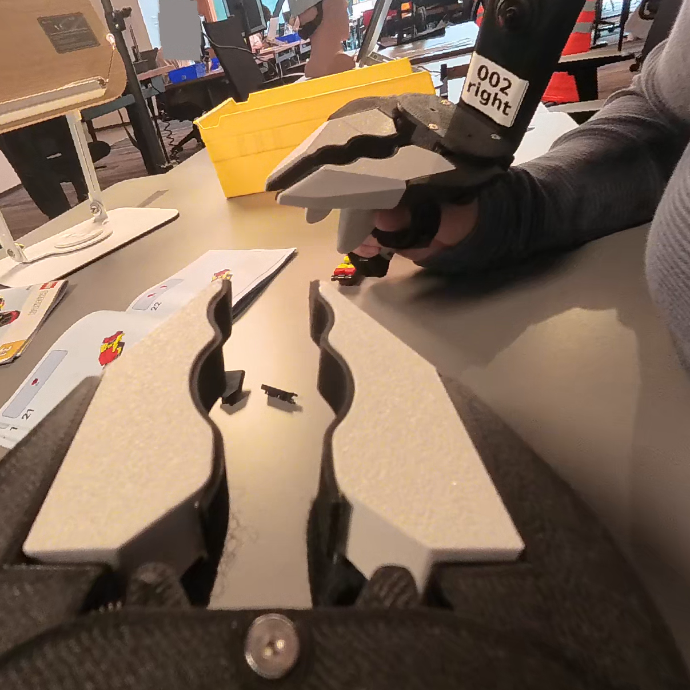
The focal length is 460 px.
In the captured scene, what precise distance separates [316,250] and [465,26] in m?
2.560

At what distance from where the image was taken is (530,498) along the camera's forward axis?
0.076m

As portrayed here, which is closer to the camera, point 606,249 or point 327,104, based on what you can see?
point 606,249

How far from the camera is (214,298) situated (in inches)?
4.64

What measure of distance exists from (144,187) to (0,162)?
504.7 centimetres

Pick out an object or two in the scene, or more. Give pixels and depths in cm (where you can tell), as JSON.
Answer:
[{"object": "bin", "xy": [299, 134]}, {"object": "sleeve", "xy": [608, 163], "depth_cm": 35.4}, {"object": "tabletop", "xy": [471, 377]}]

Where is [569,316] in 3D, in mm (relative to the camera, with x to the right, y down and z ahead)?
(125, -18, 290)

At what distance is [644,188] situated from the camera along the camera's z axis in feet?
1.193

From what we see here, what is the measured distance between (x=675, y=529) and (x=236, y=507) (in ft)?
0.531

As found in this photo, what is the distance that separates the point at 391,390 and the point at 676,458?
0.164 meters

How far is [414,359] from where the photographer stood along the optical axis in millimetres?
103

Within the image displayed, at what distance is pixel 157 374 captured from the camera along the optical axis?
9.0 cm

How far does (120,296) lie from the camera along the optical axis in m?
0.398

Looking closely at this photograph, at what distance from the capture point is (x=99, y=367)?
0.897 ft

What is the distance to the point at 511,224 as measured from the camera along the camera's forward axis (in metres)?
0.328

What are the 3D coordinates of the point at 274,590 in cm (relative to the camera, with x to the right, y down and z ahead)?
(-2.8, 8.9, 17.0)

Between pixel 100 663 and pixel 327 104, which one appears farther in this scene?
pixel 327 104
